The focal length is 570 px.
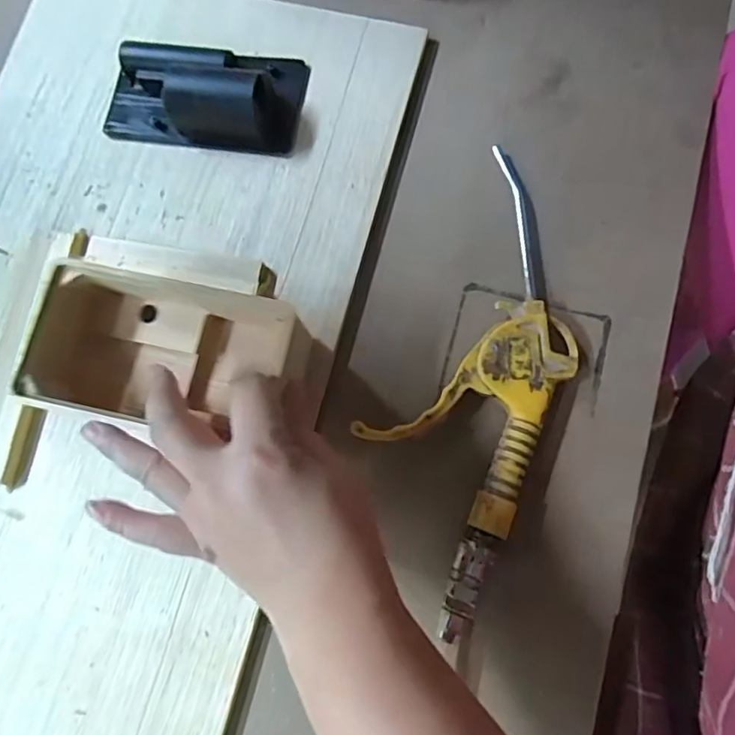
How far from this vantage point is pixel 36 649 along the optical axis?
0.305m

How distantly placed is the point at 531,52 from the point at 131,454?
330 millimetres

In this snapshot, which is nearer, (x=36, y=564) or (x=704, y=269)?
(x=36, y=564)

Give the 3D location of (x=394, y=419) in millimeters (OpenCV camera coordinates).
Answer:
(15, 29, 324)

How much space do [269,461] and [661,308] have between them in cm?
23.6

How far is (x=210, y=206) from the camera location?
347 millimetres

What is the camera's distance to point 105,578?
0.313 m

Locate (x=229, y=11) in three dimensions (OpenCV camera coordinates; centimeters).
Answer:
(-8.9, -23.0, 36.9)

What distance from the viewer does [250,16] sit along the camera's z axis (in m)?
0.368

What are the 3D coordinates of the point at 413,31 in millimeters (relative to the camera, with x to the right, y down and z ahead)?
(29, -210, 354)

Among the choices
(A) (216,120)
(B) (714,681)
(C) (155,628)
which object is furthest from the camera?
(A) (216,120)

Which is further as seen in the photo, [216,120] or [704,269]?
[704,269]

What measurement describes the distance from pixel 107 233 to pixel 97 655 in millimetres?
235

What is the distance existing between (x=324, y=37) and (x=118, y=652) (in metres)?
0.374

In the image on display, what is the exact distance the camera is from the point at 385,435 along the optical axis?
30.6cm

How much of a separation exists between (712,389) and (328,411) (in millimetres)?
257

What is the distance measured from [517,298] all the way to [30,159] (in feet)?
1.024

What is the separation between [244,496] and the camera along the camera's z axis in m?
0.230

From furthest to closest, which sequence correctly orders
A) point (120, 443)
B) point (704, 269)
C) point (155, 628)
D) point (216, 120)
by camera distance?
point (704, 269) > point (216, 120) > point (155, 628) > point (120, 443)

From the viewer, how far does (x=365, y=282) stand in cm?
33.3

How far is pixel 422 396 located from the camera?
32.6cm

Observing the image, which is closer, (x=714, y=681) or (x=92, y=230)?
(x=714, y=681)

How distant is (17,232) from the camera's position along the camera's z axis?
35.1 centimetres
